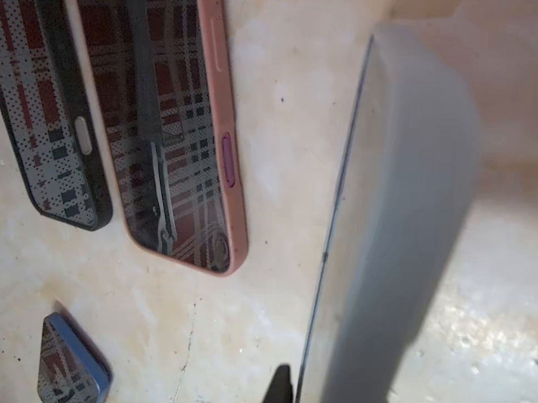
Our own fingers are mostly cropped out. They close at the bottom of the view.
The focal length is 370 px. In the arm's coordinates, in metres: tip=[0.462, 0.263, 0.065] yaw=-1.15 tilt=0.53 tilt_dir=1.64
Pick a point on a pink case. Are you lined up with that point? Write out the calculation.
Pink case: at (152, 65)
Where the gripper would land: (380, 286)
Gap right in the image ≈ -0.094 m
Gap up in the image ≈ 0.073 m
Image right, in the arm's axes = (cos(yaw), sin(yaw)) = (cos(-1.15), sin(-1.15)) = (0.408, -0.913)
Image up, in the arm's axes = (-sin(yaw), cos(yaw)) = (0.913, 0.408)
Move = gap right × image right + gap up × image up = -0.094 × (0.408, -0.913) + 0.073 × (0.913, 0.408) = (0.028, 0.116) m
Target = tip + move = (0.462, 0.263) + (0.028, 0.116) = (0.490, 0.379) m
Length of the move = √(0.028² + 0.116²) = 0.119 m
Lined up (within 0.02 m)? 0.119 ≥ 0.02, so no
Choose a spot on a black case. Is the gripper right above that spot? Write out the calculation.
Black case: at (30, 65)
Where the gripper would land: (380, 286)
Gap right in the image ≈ -0.188 m
Gap up in the image ≈ 0.072 m
Image right, in the arm's axes = (cos(yaw), sin(yaw)) = (cos(-1.15), sin(-1.15)) = (0.408, -0.913)
Image up, in the arm's axes = (-sin(yaw), cos(yaw)) = (0.913, 0.408)
Move = gap right × image right + gap up × image up = -0.188 × (0.408, -0.913) + 0.072 × (0.913, 0.408) = (-0.011, 0.201) m
Target = tip + move = (0.462, 0.263) + (-0.011, 0.201) = (0.451, 0.464) m
Length of the move = √((-0.011)² + 0.201²) = 0.201 m
Lined up (within 0.02 m)? 0.201 ≥ 0.02, so no
